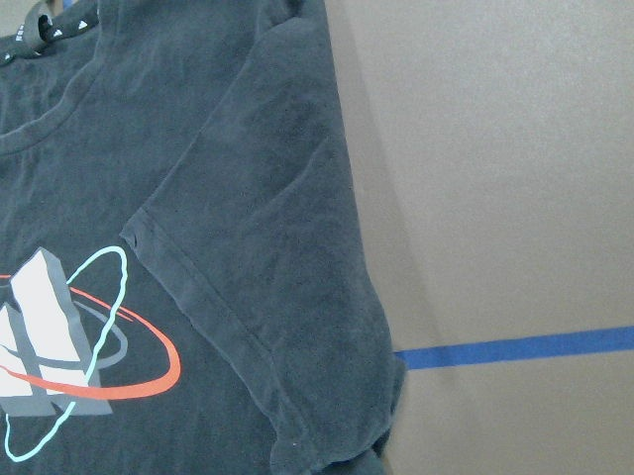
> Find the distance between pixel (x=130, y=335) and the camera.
28.4 centimeters
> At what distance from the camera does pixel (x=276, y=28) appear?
25.7 centimeters
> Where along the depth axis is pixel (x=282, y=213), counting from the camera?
24.5 centimeters
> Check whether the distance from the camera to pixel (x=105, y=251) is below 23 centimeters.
no
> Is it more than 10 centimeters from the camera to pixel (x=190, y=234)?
yes
